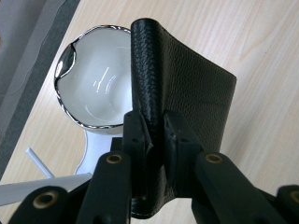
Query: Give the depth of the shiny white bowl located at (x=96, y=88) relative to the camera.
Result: 29 cm
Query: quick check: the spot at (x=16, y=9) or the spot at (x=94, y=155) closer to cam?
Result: the spot at (x=94, y=155)
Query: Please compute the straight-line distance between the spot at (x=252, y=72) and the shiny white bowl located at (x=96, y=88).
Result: 21 cm
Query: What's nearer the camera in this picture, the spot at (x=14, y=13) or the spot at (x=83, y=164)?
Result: the spot at (x=83, y=164)
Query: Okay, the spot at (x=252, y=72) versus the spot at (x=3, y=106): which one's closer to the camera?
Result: the spot at (x=252, y=72)
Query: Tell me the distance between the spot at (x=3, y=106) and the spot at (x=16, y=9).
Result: 87 cm
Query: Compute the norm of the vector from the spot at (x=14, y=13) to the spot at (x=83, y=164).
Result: 198 cm
